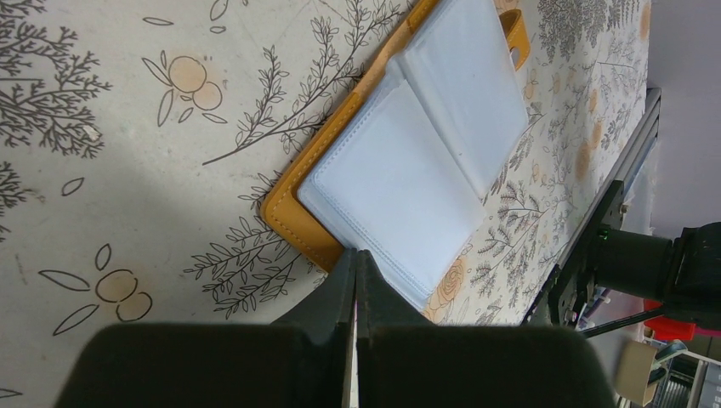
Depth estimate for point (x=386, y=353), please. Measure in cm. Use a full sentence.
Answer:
Point (x=386, y=353) lies at roughly 3.4 cm from the camera.
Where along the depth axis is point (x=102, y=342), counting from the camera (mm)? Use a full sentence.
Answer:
From the lens, point (x=102, y=342) is about 32 mm away.
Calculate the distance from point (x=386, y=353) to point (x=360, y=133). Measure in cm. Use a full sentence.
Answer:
Taking depth into account, point (x=386, y=353) and point (x=360, y=133) are 11.0 cm apart.
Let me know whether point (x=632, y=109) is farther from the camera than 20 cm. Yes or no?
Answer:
Yes.
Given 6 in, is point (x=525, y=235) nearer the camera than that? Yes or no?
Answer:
No.
